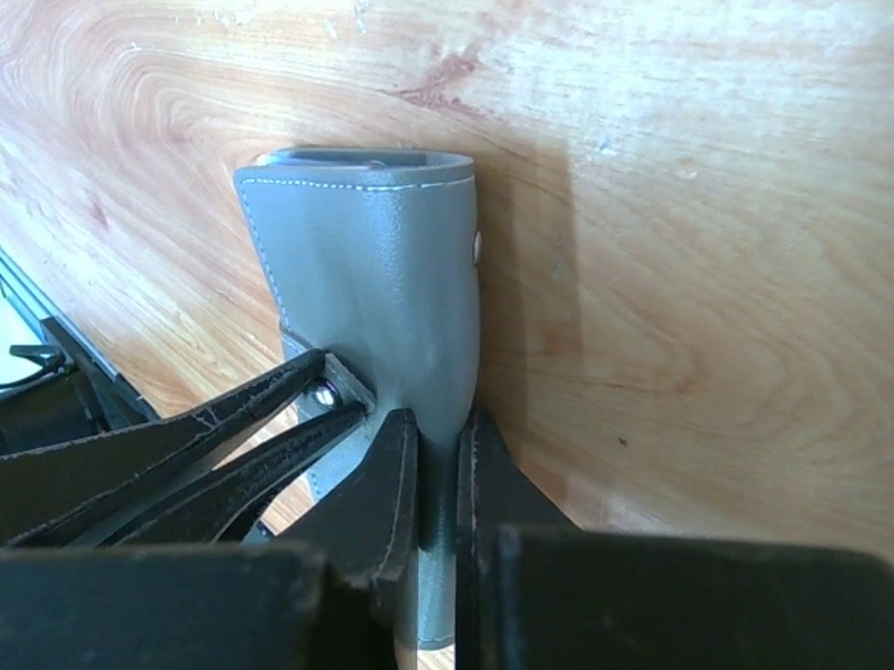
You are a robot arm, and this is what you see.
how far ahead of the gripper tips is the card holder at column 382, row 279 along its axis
0.3 inches
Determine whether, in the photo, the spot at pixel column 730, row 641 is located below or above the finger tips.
below
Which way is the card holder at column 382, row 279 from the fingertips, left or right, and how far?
0.2 inches to the left
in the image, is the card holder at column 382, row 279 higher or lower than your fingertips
higher
